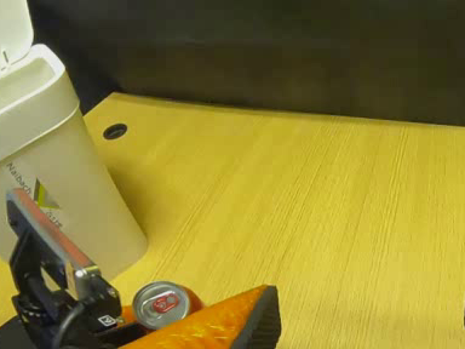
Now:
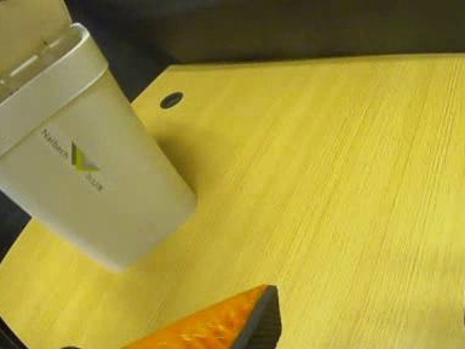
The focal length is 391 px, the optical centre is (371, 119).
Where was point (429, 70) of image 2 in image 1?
[377, 134]
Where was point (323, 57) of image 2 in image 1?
[274, 108]
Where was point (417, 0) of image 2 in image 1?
[377, 68]
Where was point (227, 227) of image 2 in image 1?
[181, 273]
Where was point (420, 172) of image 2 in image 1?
[370, 233]
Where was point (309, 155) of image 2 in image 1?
[261, 208]
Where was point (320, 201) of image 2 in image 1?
[274, 255]
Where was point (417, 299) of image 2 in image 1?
out of view
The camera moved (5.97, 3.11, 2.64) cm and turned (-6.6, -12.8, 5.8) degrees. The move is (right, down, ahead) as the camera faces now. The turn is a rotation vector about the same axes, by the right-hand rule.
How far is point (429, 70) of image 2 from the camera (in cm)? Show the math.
In image 1: (377, 134)
Lens distortion: too large to triangulate
Depth by eye: about 58.3 cm
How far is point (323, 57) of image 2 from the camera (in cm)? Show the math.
In image 1: (274, 108)
Lens distortion: too large to triangulate
Depth by eye: about 67.3 cm
